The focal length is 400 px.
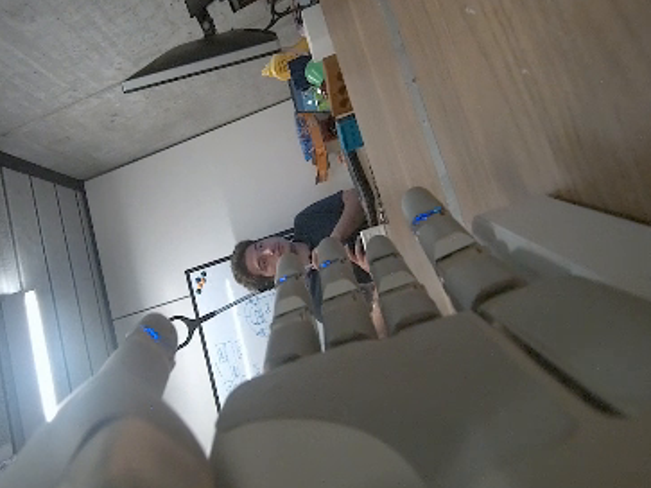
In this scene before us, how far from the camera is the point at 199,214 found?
2.354m

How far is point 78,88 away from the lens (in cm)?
153.8

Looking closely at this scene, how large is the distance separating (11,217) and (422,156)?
7.005ft

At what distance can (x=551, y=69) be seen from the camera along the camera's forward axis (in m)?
0.149

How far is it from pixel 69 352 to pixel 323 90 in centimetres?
182.2

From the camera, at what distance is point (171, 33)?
147.3 centimetres

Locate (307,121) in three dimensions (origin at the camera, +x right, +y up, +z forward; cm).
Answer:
(-11.1, 59.7, 212.3)

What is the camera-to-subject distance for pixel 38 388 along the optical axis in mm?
1502

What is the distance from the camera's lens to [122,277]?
233.6 centimetres

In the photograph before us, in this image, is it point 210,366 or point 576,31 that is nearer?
point 576,31

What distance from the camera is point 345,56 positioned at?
51.3 cm

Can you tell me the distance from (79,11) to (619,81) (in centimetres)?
155.4

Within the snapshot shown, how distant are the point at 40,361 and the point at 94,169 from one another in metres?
1.221

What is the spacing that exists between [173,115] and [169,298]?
3.295 ft

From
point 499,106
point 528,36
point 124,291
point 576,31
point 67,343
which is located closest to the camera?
point 576,31

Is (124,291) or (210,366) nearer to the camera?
(210,366)

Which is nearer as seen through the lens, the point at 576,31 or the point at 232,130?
the point at 576,31

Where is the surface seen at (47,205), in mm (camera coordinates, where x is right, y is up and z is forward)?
(-1577, 202, 1985)

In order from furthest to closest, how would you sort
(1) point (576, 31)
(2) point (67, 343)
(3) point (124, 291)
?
(3) point (124, 291) → (2) point (67, 343) → (1) point (576, 31)

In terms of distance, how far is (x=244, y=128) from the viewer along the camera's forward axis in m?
2.390

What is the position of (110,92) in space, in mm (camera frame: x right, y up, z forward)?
(-983, 640, 1651)

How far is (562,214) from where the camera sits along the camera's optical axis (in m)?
0.148
